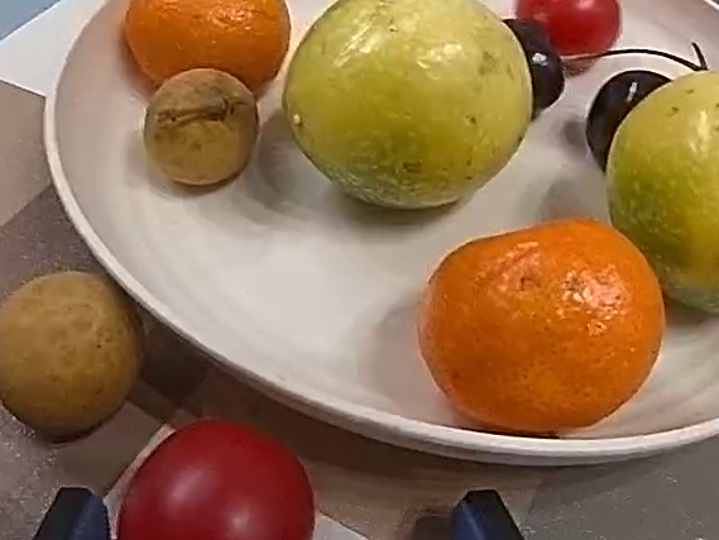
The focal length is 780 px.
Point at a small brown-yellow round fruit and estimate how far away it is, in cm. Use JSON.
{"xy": [66, 330], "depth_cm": 13.7}
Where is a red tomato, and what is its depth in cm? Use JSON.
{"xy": [221, 507], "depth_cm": 11.3}
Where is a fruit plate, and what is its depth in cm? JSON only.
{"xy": [284, 280], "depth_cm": 17.5}
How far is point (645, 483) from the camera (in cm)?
14.6
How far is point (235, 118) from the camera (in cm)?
17.8
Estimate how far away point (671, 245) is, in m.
0.145
